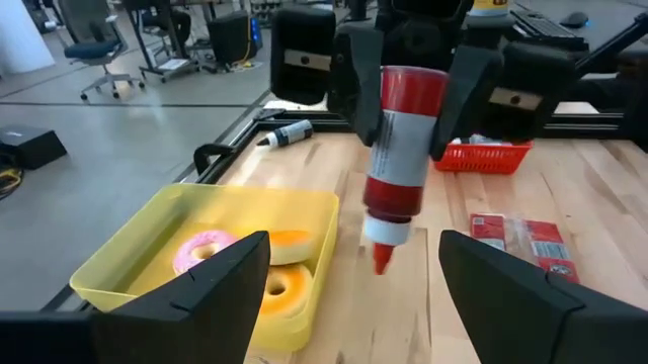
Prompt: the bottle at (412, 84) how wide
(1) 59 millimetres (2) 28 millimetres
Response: (2)

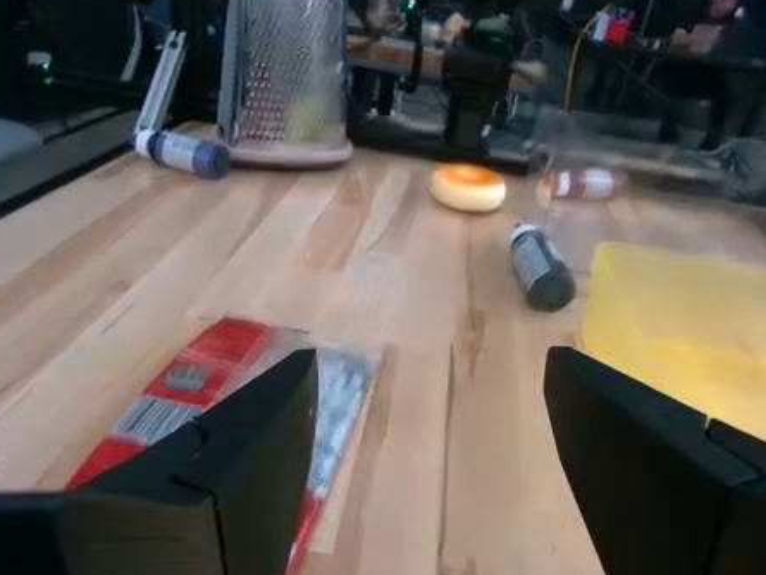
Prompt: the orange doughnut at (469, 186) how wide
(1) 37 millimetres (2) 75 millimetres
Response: (2)

